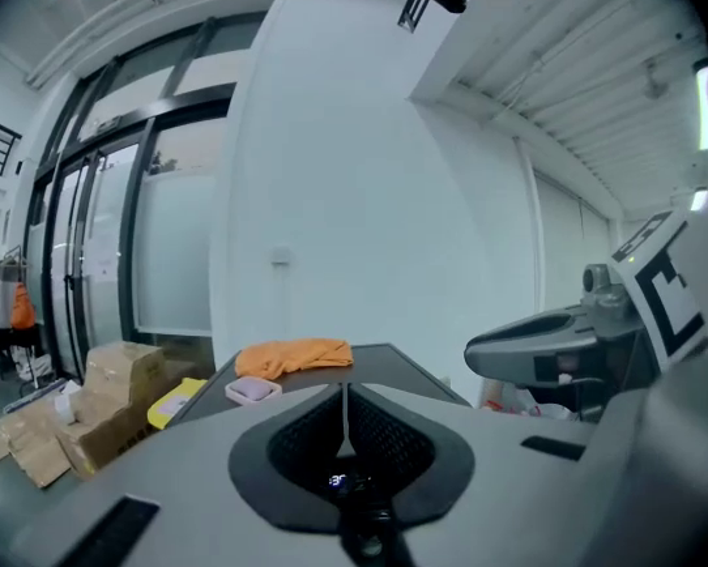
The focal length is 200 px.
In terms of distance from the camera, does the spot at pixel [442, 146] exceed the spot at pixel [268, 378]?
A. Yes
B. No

A.

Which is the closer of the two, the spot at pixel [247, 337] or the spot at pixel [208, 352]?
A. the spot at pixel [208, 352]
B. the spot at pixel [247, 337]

B.

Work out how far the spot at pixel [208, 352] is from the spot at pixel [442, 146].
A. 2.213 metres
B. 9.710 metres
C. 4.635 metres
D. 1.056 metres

A.

